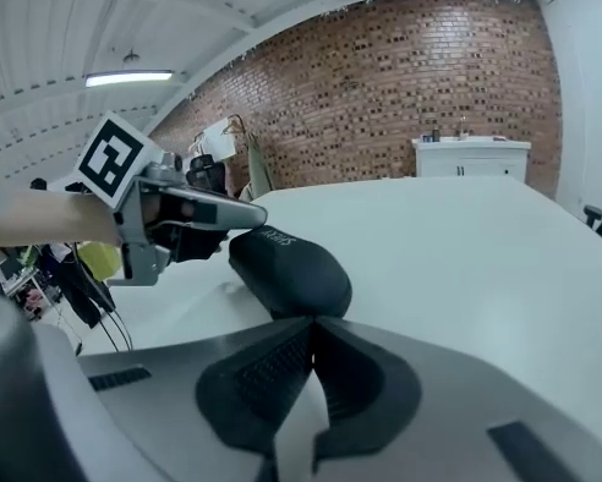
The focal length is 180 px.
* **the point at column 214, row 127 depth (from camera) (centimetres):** 200
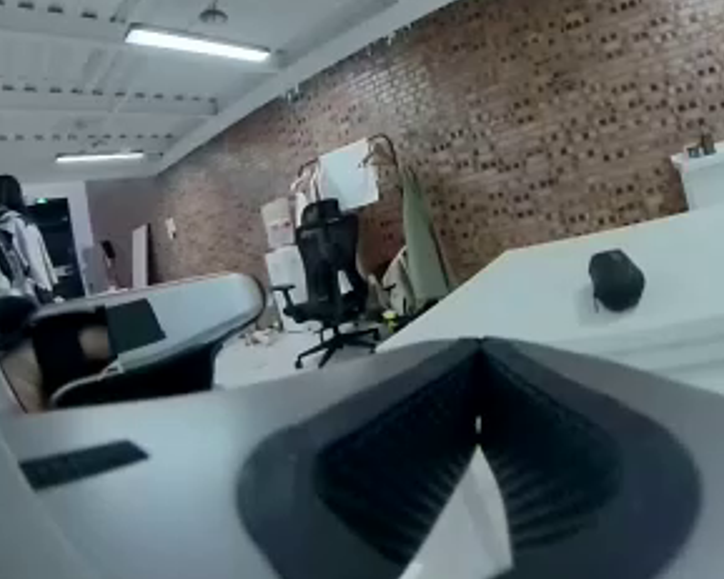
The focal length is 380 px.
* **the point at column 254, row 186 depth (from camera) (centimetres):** 431
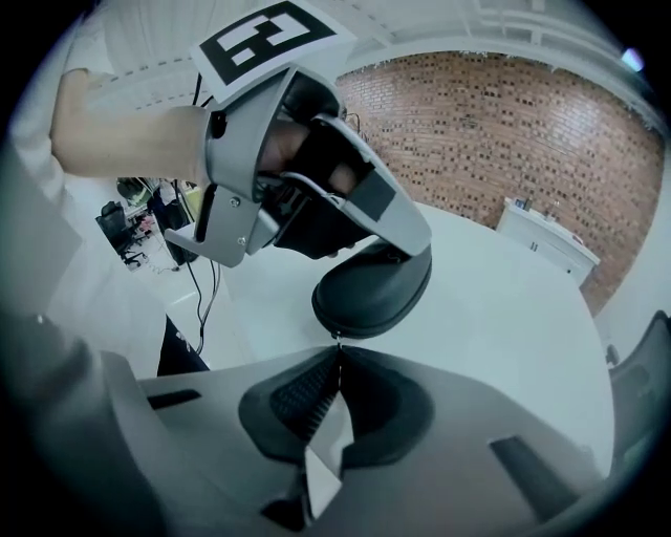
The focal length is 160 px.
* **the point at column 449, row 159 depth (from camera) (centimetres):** 136
